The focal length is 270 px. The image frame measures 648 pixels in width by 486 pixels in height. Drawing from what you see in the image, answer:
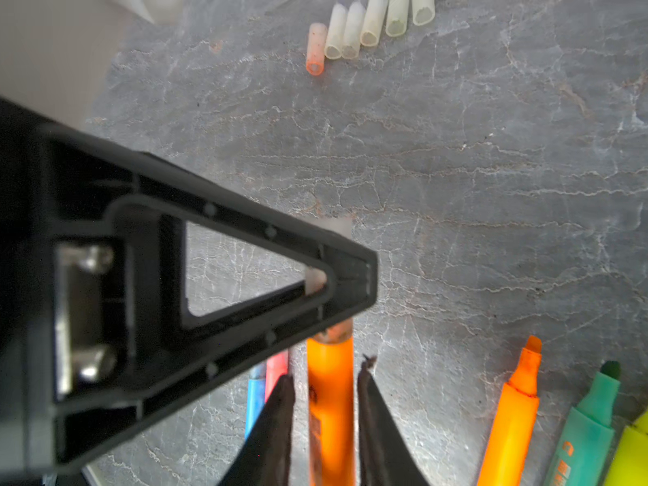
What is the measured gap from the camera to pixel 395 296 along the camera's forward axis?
18.1cm

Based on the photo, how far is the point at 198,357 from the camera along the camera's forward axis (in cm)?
6.8

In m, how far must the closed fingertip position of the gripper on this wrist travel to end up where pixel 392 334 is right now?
0.10

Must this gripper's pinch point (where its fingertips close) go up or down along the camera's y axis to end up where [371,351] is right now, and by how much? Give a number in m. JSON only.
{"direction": "down", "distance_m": 0.019}

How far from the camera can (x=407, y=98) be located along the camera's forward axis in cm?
19.8

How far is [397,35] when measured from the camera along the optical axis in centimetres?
20.9

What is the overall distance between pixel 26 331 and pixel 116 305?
0.01 metres

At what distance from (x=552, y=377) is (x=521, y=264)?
2.14 inches

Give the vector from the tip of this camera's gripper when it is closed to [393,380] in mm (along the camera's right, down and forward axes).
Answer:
(45, 33, 79)

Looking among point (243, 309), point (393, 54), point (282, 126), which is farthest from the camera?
point (282, 126)

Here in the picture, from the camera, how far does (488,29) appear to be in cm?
18.1

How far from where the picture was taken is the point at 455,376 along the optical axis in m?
0.16

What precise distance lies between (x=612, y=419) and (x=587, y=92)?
6.25 inches

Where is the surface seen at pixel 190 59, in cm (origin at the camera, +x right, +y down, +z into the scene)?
(-16.1, -20.9, 32.5)

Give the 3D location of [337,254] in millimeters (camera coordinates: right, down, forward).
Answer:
(4, 3, 82)

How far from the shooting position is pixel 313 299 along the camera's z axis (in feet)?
0.26

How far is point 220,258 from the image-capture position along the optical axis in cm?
25.3

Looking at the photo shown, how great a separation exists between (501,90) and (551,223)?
8.4 cm

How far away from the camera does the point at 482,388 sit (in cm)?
15.5

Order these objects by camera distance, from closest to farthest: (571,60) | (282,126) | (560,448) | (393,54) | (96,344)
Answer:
(96,344)
(560,448)
(571,60)
(393,54)
(282,126)

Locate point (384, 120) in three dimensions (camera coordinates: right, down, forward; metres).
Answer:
(0.045, -0.086, 0.203)

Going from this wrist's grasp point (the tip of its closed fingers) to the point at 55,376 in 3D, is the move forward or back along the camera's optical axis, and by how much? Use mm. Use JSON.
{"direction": "back", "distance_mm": 42}

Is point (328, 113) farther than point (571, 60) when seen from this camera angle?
Yes

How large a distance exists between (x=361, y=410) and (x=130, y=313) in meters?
0.06

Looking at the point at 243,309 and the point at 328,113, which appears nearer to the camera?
the point at 243,309

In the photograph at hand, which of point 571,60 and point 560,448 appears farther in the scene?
point 571,60

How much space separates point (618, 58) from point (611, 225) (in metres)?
0.09
